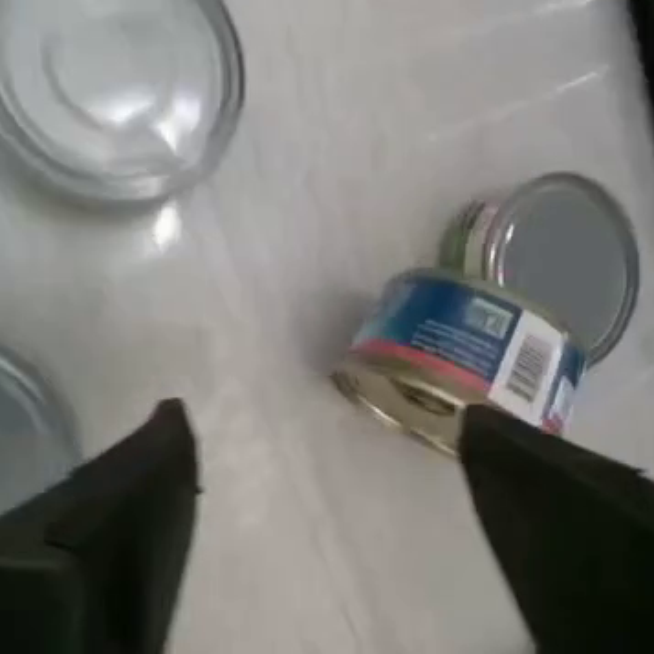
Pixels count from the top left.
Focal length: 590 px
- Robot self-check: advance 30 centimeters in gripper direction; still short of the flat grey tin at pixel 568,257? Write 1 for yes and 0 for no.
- 0
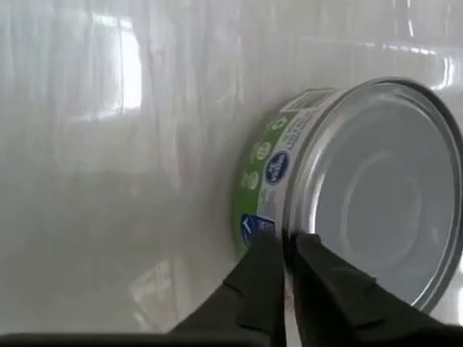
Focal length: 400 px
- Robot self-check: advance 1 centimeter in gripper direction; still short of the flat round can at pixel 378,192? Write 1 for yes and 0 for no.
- 1
